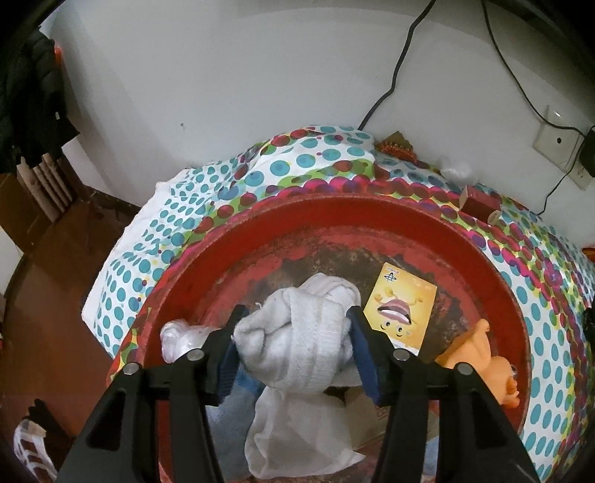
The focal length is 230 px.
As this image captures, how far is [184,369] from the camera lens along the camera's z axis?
6.4 centimetres

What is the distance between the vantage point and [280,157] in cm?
28.1

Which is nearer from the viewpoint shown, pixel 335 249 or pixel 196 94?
pixel 335 249

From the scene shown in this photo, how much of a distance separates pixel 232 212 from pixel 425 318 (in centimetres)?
22.3

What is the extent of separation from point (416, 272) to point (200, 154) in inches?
22.91

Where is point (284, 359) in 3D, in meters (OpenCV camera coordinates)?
(-0.005, 0.047, 0.092)

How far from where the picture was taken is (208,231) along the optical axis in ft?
0.787

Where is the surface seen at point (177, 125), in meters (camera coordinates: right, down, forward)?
(-0.317, -0.337, 0.482)

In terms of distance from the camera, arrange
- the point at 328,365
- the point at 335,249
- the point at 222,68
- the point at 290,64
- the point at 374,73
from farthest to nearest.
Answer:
the point at 222,68 > the point at 290,64 > the point at 374,73 > the point at 335,249 > the point at 328,365

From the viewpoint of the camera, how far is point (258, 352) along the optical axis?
93mm

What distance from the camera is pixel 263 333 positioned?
0.317 ft

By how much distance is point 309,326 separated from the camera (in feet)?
0.320

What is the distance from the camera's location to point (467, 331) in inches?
6.31

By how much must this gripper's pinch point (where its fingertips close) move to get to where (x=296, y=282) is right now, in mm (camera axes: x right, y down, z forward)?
(1, -8, 71)

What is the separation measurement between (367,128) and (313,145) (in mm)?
116

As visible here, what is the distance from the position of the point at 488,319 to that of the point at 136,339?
343 mm

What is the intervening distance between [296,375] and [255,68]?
441 mm

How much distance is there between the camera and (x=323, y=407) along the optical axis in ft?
0.335

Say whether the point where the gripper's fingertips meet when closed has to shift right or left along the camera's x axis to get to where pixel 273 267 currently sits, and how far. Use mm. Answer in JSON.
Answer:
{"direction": "left", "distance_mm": 21}

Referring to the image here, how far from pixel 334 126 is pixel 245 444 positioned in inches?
15.92

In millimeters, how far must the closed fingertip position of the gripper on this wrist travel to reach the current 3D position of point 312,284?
31

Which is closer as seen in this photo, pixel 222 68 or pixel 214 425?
pixel 214 425

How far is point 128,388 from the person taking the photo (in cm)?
4.9

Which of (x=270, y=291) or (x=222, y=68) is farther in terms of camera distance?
(x=222, y=68)

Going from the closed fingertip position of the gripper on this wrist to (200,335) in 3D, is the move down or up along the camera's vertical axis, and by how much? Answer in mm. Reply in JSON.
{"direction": "down", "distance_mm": 21}

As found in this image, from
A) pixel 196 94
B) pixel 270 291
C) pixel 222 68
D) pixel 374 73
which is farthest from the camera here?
pixel 196 94

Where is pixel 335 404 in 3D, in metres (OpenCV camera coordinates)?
(0.022, 0.086, 0.108)
